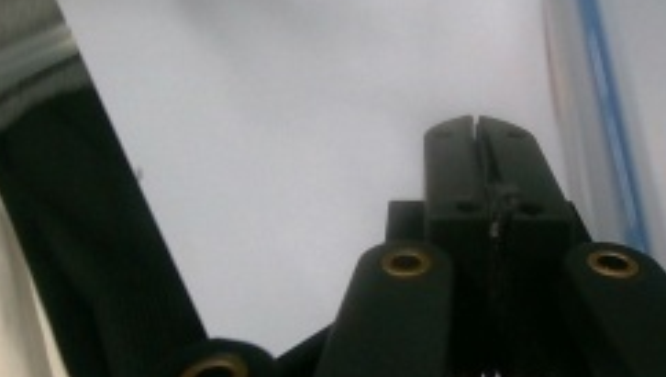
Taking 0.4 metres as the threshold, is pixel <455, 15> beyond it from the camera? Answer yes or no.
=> no
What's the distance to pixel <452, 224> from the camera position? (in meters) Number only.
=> 0.078
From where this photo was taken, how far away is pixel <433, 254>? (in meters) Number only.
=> 0.075
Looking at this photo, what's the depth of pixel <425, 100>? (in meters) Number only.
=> 0.217
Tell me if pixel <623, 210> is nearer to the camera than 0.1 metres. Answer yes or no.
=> no
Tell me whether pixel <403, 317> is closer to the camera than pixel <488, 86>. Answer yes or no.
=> yes
